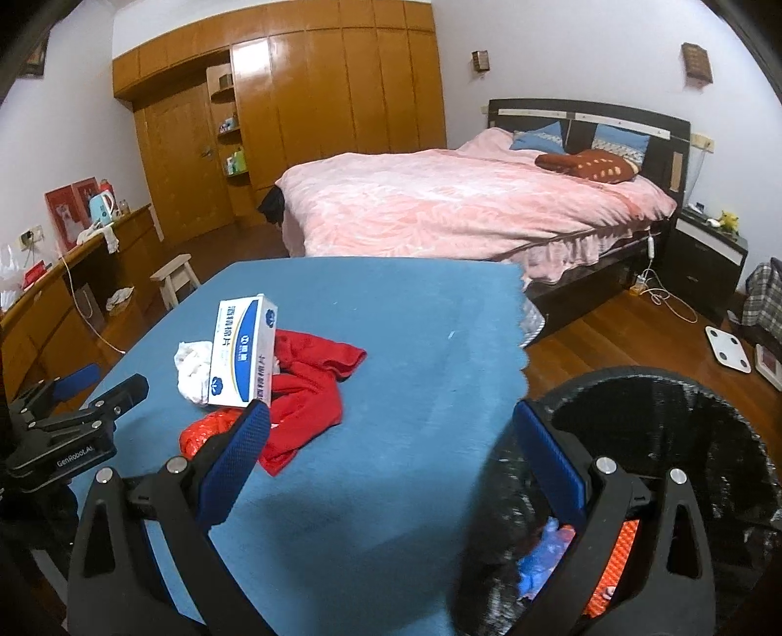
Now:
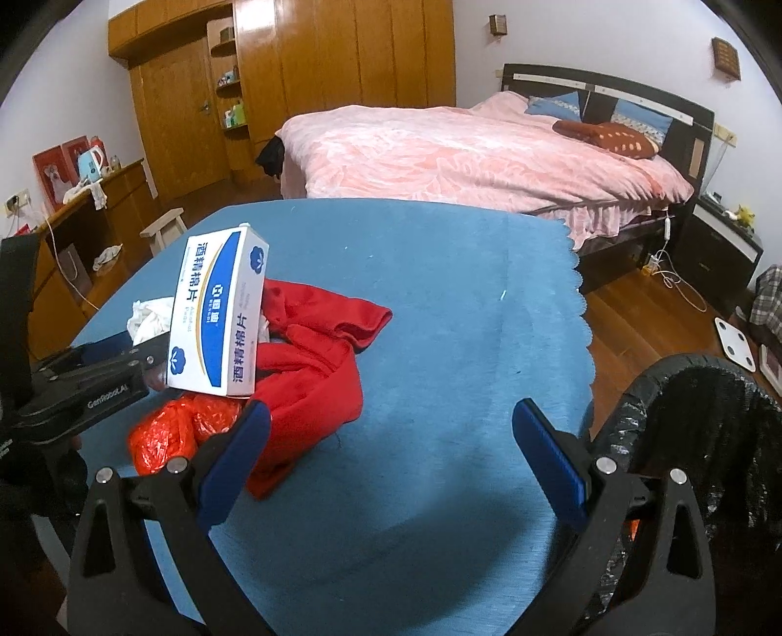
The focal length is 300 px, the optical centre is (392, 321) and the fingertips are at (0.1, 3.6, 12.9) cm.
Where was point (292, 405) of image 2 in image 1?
[294, 414]
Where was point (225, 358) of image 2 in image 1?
[252, 384]
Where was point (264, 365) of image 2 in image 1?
[276, 389]
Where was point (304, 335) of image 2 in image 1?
[303, 369]
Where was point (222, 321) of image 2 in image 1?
[249, 359]
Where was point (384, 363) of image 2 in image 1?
[358, 386]
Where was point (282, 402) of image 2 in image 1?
[289, 412]
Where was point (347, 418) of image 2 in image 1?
[332, 422]
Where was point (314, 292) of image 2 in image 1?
[311, 339]
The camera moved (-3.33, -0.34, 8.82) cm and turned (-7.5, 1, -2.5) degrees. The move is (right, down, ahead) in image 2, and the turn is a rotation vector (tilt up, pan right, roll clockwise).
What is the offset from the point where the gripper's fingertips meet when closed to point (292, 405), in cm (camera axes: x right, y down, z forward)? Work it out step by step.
In image 1: (294, 414)
Lens distortion: too large to triangulate
Estimated depth ≈ 14.3 cm
Right of the camera ≈ -5.1 cm
Down from the camera ≈ 4.3 cm
From the fingertips = (right, down, depth) − fingertips = (-5.1, 4.3, 14.3) − (0.1, 3.6, 12.9) = (-5.2, 0.7, 1.4) cm
Would closing now pinch that exact spot? no
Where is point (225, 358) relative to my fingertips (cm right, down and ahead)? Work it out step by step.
In image 1: (252, 384)
Lens distortion: large, but it mostly cancels out here
Corrected for the turn = (252, 384) rotated by (7.5, -1, 2.5) degrees = (246, 338)
Shift in x = 246 − 225 = 21 px
Pixels from centre = 246 − 392 = -146 px
Depth = (focal length × move right − pixels from centre × move ahead) ÷ shift = (300 × (-3.33) − (-146) × 8.82) ÷ 21 = (-999 − (-1287.72)) ÷ 21 = 288.72 ÷ 21 = 13.7 cm
Right of the camera ≈ -8.7 cm
Down from the camera ≈ 2.0 cm
From the fingertips = (right, down, depth) − fingertips = (-8.7, 2.0, 13.7) − (0.1, 3.6, 12.9) = (-8.8, -1.6, 0.8) cm
Would closing now pinch that exact spot? no
